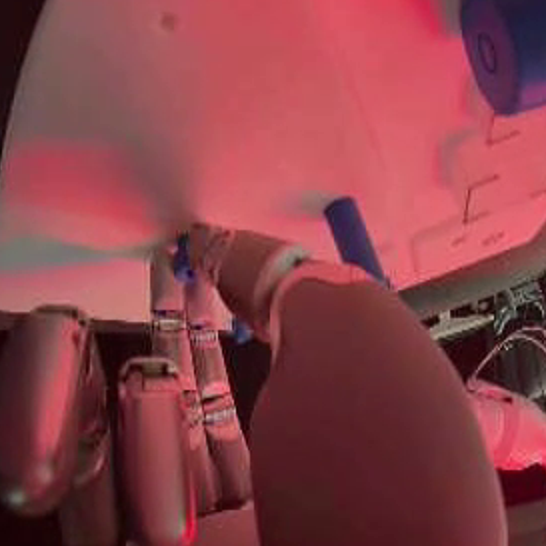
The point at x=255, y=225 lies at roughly 14.1 cm from the camera.
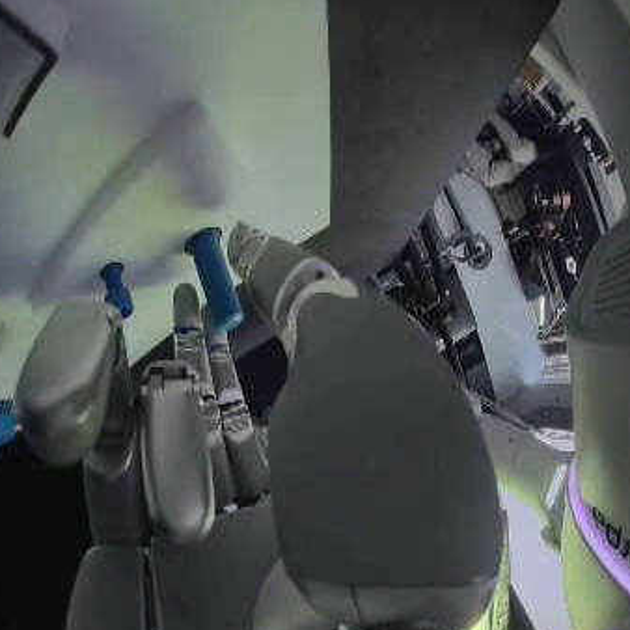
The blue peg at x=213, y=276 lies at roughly 11.7 cm from the camera.
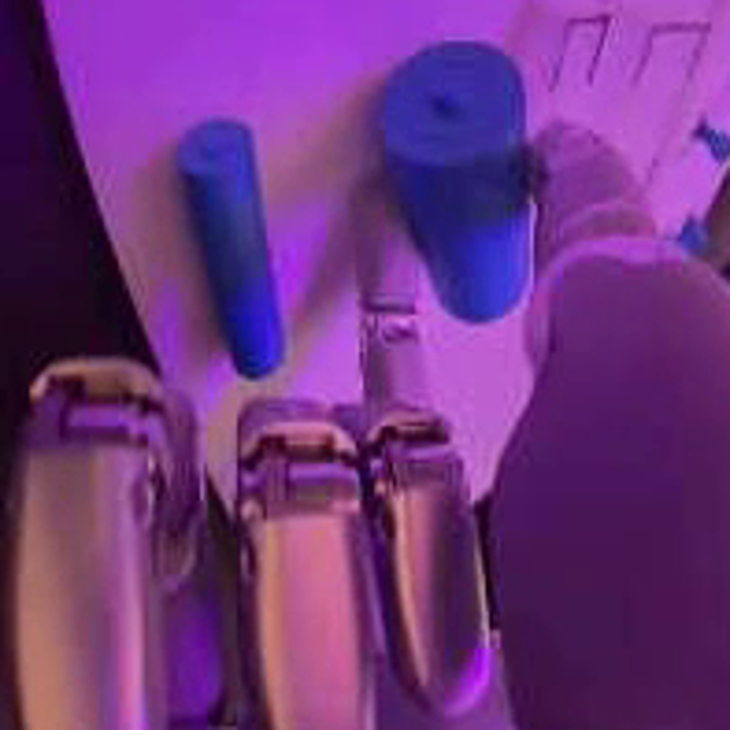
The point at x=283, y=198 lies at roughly 11.7 cm from the camera.
